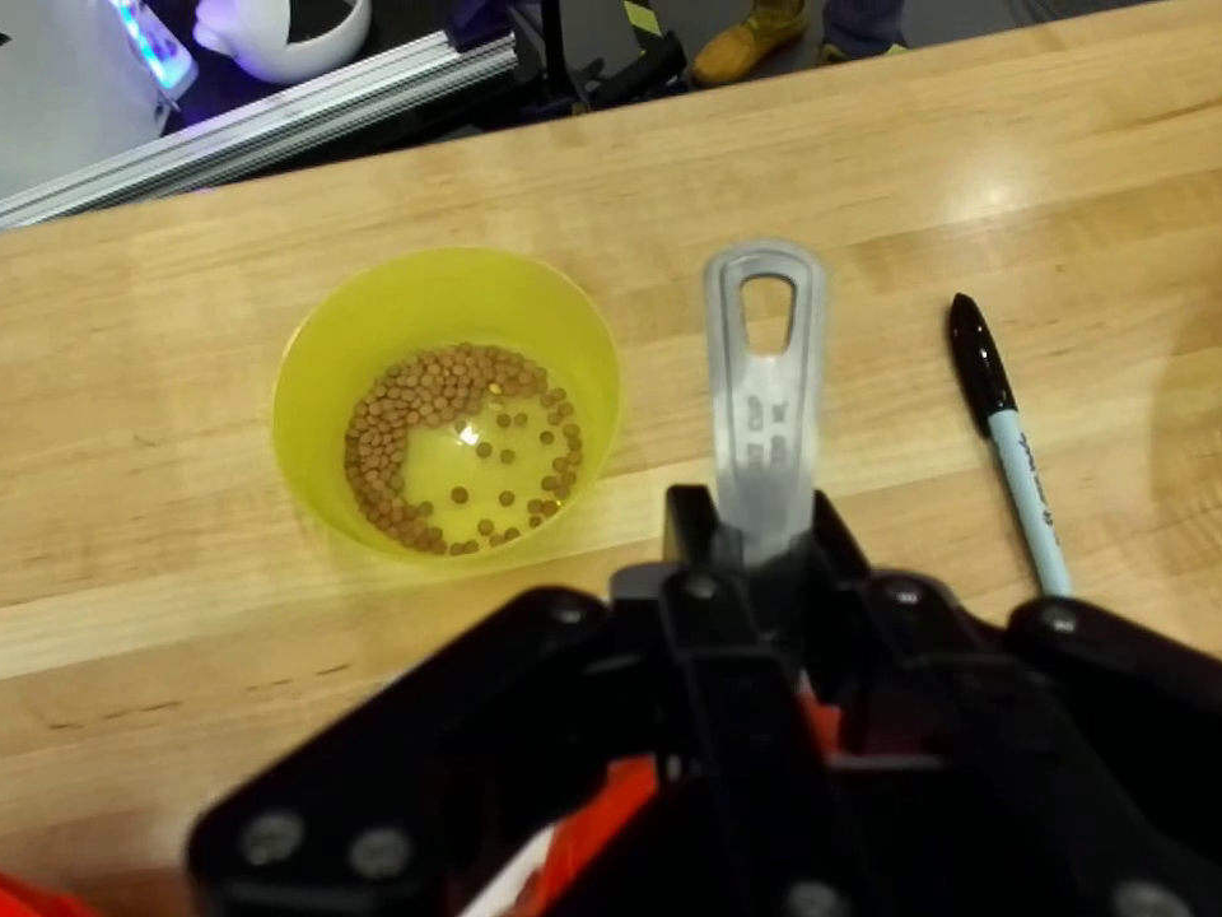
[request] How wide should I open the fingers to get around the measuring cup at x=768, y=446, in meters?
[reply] approx. 0.017 meters
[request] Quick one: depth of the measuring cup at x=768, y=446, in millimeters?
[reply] approx. 148 millimeters
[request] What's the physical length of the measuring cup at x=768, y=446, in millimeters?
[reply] approx. 51 millimeters
